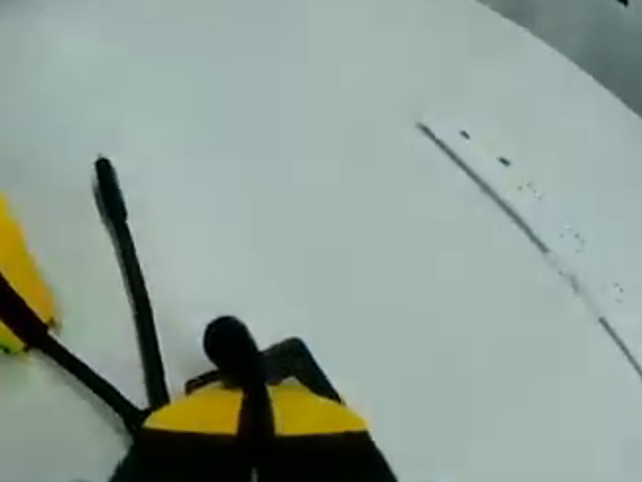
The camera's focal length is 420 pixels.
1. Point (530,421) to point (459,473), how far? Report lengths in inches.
I get 1.7 inches.
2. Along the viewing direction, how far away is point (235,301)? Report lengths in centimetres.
15.3 centimetres.
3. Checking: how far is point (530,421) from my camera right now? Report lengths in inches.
5.9 inches.
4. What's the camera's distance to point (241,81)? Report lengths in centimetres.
The depth is 25.7 centimetres.
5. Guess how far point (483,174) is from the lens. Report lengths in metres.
Depth: 0.259 metres.
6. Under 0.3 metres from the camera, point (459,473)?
Yep
